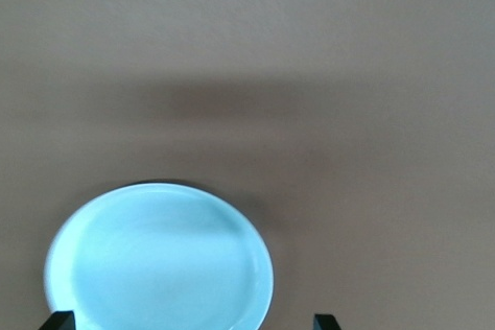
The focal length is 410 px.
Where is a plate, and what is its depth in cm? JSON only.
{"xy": [161, 268], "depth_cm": 34.6}
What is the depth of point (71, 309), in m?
0.351
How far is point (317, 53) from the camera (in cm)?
29.5
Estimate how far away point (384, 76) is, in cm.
30.2
